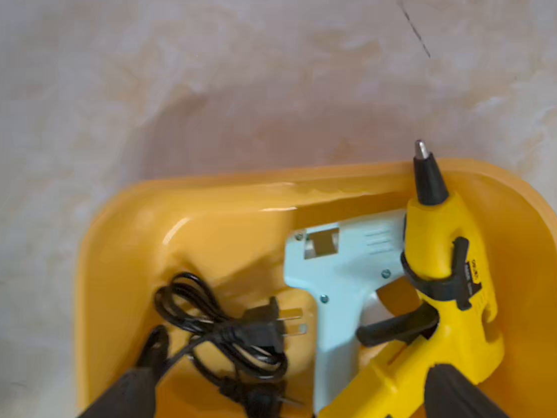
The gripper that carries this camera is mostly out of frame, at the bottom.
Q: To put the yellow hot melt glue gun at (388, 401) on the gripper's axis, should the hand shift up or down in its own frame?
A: down
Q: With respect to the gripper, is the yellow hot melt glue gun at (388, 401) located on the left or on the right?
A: right
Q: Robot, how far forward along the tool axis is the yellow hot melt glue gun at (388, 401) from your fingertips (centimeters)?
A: 4.5
